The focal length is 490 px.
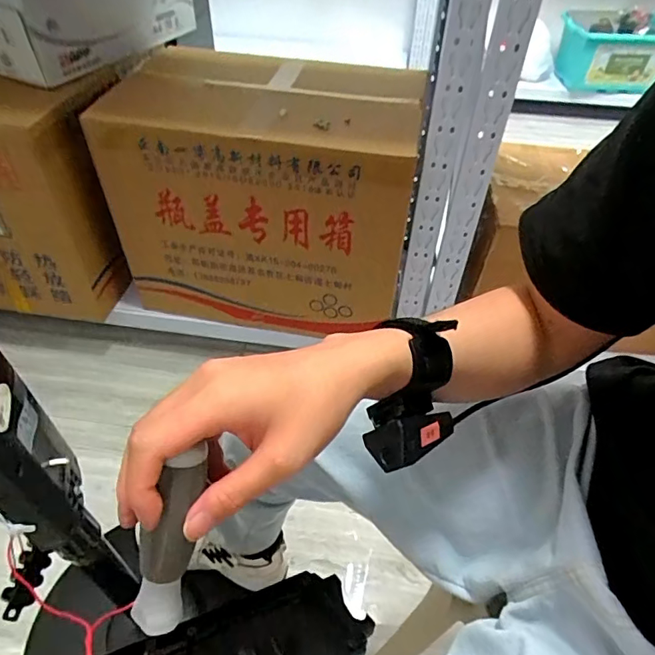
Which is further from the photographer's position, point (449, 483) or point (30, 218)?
point (30, 218)

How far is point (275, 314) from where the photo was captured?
1137 mm

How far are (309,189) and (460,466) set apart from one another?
59.4 cm

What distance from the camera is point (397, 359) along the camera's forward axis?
1.014ft

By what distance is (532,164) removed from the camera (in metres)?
1.106

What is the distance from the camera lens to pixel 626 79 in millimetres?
2120

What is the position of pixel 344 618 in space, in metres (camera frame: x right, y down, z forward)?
(0.015, 0.256, 0.434)

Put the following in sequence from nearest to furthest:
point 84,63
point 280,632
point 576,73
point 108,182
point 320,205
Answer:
point 280,632 < point 320,205 < point 108,182 < point 84,63 < point 576,73

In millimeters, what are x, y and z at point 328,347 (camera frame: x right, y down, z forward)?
(1, 12, 298)

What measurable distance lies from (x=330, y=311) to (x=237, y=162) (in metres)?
0.368

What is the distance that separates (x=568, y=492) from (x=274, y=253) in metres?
0.786

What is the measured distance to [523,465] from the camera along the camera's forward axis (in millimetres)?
445

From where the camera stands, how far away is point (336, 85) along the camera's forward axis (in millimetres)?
1069

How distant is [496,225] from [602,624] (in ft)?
2.318

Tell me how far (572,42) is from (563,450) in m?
2.336

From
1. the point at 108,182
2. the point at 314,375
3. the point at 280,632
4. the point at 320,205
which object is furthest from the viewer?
the point at 108,182

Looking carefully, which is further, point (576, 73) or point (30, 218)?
point (576, 73)

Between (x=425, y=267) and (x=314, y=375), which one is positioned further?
(x=425, y=267)

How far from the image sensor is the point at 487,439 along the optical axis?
459 millimetres

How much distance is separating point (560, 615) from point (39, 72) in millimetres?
1370

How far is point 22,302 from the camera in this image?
1.270 meters

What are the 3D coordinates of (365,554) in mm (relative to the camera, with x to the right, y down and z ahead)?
(73, 431, 937)

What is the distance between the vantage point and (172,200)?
3.335ft
